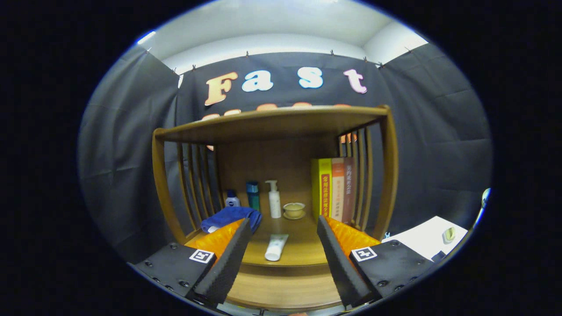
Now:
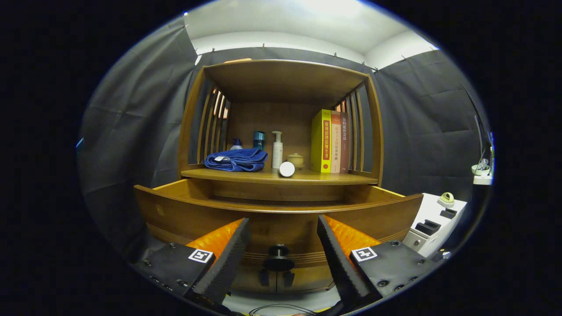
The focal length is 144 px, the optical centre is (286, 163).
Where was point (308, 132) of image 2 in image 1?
[310, 173]
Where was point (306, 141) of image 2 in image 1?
[306, 183]
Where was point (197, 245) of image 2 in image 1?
on the gripper
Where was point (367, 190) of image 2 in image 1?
hidden
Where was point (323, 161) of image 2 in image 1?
hidden
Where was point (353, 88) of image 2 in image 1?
[362, 125]
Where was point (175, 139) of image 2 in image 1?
[173, 179]
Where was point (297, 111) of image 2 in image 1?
[292, 148]
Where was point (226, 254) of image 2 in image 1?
on the gripper
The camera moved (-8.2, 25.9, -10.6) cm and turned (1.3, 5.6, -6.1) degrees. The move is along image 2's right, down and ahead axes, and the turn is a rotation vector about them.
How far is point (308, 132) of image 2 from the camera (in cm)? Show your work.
Match in image 1: (310, 173)
Lens distortion: too large to triangulate
Depth by eye ≈ 73.1 cm
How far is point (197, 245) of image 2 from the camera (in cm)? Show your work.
Match in image 1: it moves with the camera, so can't triangulate
Depth by eye ≈ 7.7 cm
